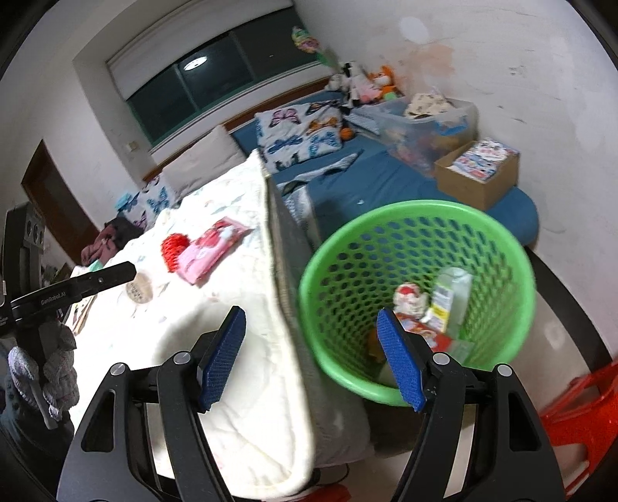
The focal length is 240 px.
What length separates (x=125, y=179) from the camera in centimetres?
158.1

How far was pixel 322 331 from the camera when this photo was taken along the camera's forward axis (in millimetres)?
251

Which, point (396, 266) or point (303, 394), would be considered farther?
point (396, 266)

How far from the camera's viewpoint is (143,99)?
5.629 feet

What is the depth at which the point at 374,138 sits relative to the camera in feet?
4.155

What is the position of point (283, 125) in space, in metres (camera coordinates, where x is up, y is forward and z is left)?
(0.823, 1.422, 0.183)

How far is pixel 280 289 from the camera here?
0.835ft

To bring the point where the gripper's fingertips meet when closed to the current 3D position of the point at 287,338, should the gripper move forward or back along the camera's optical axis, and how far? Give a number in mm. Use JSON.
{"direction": "forward", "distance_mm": 73}

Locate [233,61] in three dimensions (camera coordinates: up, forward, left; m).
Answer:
(1.904, 1.754, 0.792)

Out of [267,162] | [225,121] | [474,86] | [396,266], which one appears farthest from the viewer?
[225,121]

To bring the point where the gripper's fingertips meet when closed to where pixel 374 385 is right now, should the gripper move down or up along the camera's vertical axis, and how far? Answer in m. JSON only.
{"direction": "down", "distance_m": 0.077}

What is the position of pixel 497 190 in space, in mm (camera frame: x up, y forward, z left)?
(181, 553, -577)

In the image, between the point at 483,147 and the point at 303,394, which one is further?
the point at 483,147

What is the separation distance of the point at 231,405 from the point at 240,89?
2.575 metres

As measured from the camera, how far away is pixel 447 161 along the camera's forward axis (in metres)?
0.672

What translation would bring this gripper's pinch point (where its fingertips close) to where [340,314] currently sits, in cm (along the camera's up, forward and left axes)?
(-5.6, 20.0, -4.1)

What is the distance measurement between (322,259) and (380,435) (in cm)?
31.8

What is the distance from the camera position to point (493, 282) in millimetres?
242

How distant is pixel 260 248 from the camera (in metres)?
0.315

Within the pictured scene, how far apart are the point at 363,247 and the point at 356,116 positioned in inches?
51.63

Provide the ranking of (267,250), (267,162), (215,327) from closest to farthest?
(215,327)
(267,250)
(267,162)

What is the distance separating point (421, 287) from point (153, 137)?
2.866 meters

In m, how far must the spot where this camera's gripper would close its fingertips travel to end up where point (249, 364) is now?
0.109

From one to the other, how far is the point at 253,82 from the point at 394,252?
242.0cm

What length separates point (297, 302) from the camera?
0.263m

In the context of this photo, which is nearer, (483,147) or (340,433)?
(340,433)

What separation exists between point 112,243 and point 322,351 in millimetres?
2072
